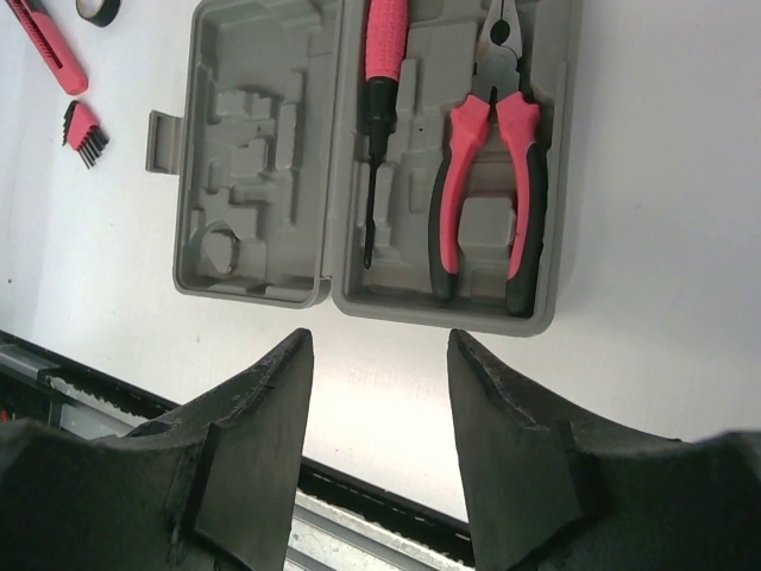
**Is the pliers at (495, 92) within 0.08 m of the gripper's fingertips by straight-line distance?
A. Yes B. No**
B.

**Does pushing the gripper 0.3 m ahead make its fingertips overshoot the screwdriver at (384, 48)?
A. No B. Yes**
B.

